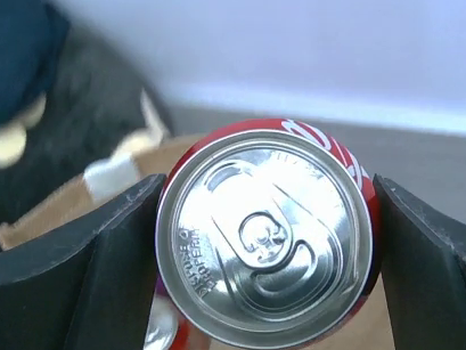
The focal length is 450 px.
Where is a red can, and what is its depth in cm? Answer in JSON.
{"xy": [267, 246], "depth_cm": 10.9}
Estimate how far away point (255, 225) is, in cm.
11.0
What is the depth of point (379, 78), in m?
0.62
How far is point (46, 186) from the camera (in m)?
0.48
